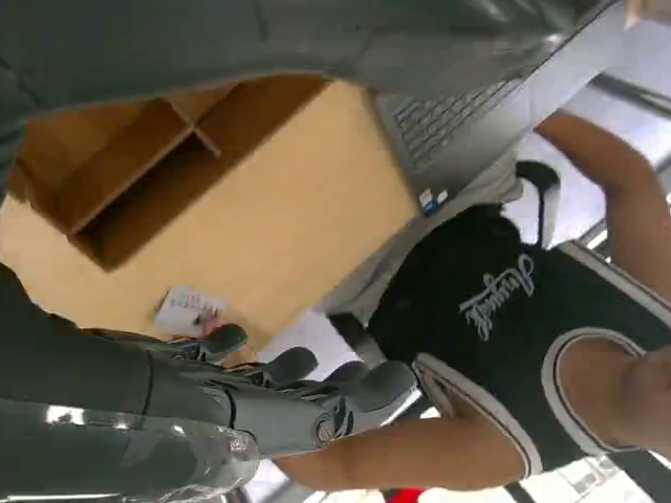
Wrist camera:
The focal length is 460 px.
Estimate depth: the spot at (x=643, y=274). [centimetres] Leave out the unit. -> 76.5
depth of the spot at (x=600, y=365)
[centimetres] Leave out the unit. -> 69.1
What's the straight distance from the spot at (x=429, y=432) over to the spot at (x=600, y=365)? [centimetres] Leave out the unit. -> 26.7
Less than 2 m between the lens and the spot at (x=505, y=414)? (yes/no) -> yes
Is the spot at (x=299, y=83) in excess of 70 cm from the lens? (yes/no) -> no
